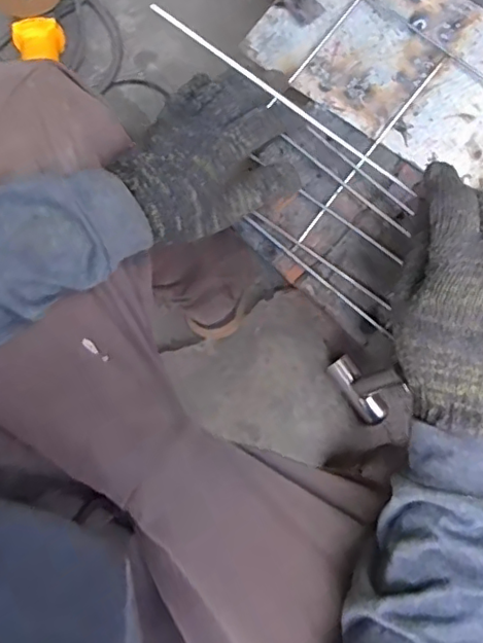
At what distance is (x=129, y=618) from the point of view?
395 millimetres

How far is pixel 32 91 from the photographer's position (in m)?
0.428

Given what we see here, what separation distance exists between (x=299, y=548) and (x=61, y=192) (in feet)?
0.915

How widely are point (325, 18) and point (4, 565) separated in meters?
0.458

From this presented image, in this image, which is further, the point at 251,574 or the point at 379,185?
the point at 379,185

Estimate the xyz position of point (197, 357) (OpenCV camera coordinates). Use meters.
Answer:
(-0.059, 0.040, 0.889)

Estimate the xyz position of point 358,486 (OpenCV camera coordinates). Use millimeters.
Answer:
(79, 101, 411)

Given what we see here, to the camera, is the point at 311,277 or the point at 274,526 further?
the point at 311,277

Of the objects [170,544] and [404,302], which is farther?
[170,544]

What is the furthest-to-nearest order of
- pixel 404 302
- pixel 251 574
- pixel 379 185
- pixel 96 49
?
pixel 96 49
pixel 379 185
pixel 251 574
pixel 404 302

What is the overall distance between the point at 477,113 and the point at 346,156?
12.0cm

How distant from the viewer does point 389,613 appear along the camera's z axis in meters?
0.330

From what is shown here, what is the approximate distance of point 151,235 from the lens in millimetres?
426

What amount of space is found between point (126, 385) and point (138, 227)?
0.366 ft

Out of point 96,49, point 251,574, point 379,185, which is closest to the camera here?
point 251,574

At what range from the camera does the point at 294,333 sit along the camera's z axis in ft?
2.848

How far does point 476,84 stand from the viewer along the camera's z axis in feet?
1.501

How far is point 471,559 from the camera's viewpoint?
1.048ft

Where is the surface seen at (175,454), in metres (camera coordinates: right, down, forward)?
(-0.041, 0.082, 0.431)

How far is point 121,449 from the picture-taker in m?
0.431

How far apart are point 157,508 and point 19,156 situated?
0.263 metres

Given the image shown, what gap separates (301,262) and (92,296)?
0.530 feet

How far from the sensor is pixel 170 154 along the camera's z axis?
41.7 centimetres
